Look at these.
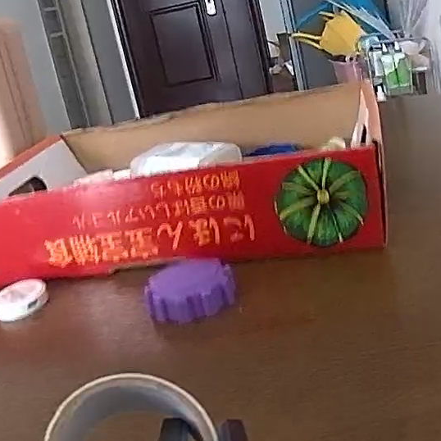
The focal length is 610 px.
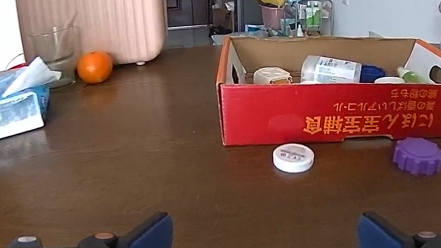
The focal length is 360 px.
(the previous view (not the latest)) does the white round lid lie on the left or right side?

left

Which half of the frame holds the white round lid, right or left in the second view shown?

right

